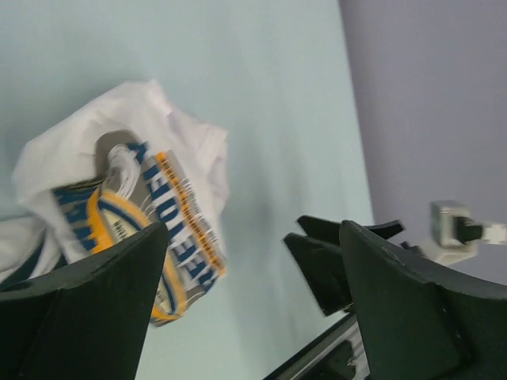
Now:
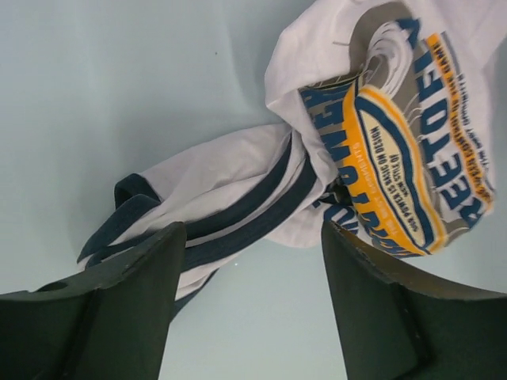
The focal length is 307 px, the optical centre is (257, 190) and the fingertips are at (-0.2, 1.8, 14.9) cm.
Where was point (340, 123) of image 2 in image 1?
[86, 219]
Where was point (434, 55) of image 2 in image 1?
[162, 167]
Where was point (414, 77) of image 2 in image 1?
[144, 183]
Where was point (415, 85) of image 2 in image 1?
[146, 189]
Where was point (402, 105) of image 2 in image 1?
[138, 203]
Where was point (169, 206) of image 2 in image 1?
out of view
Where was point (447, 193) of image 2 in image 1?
[188, 266]
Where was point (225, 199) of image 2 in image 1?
out of view
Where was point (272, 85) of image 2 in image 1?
[22, 185]
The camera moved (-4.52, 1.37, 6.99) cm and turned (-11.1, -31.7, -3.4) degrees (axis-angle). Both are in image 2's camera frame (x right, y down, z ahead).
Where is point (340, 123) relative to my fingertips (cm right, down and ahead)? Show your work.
Same point in image 1: (86, 219)
Lens distortion: small
Without the rotation = (86, 219) rotated by (11.1, 31.7, 3.4) degrees = (271, 154)
Shift in x = 271 - 340 = -69 px
Pixels from centre = 271 - 257 = 14 px
Depth = (focal length * move right - pixels from centre * move ahead) / shift = (307 * (-4.52) - 14 * 6.99) / (-69) = (-1387.64 - 97.86) / (-69) = -1485.5 / (-69) = 21.5 cm
Right of the camera = (x - centre x) * depth / focal length = (340 - 257) * 21.5 / 307 = 5.8 cm
Down from the camera = (y - centre y) * depth / focal length = (123 - 190) * 21.5 / 307 = -4.7 cm
Offset = (right, down, depth) - fingertips = (5.8, -4.7, 21.5) - (-0.2, 1.8, 14.9) = (6.0, -6.5, 6.6) cm
Between the fingers? no
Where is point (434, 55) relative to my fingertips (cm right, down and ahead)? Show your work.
Same point in image 1: (162, 167)
Lens distortion: small
Without the rotation = (162, 167) rotated by (11.1, 31.7, 3.4) degrees = (340, 104)
Shift in x = 340 - 434 = -94 px
Pixels from centre = 340 - 257 = 83 px
Depth = (focal length * move right - pixels from centre * move ahead) / shift = (307 * (-4.52) - 83 * 6.99) / (-94) = (-1387.64 - 580.17) / (-94) = -1967.81 / (-94) = 20.9 cm
Right of the camera ≈ 12.2 cm
Down from the camera ≈ -9.3 cm
Offset = (right, down, depth) - fingertips = (12.2, -9.3, 20.9) - (-0.2, 1.8, 14.9) = (12.4, -11.1, 6.0) cm
Between the fingers? no
